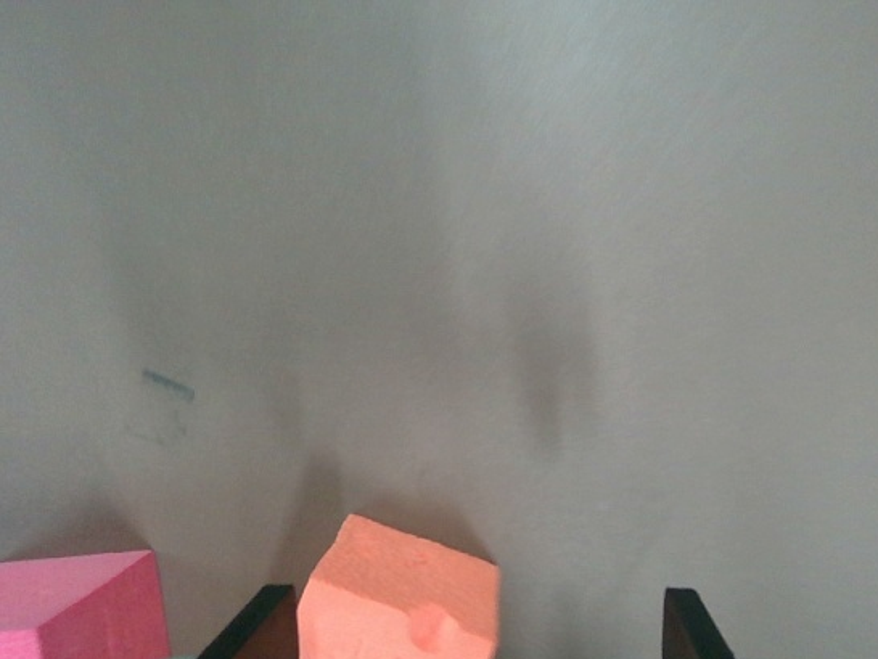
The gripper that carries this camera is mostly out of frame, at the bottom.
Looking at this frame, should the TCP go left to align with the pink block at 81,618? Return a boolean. True
